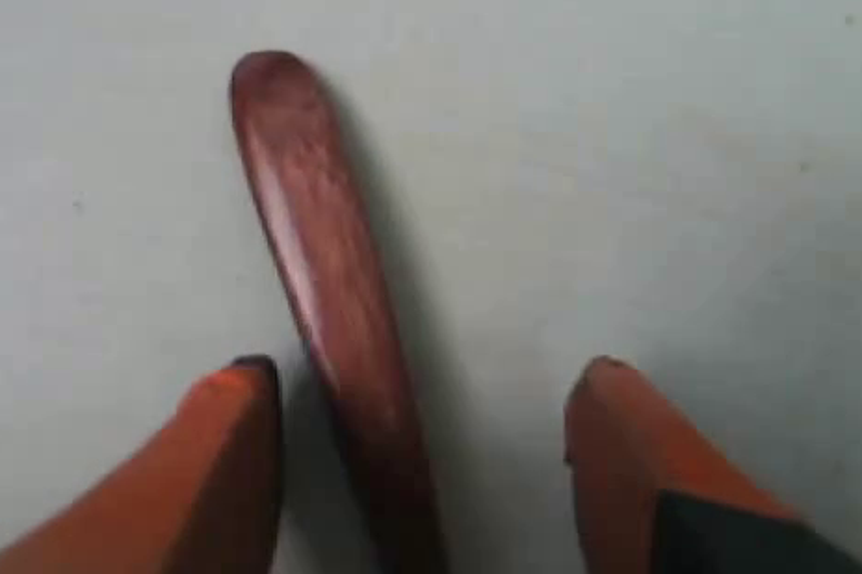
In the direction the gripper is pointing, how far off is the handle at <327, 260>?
0.9 cm.
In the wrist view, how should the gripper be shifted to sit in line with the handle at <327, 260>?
Left by 1.5 cm, up by 1.9 cm.
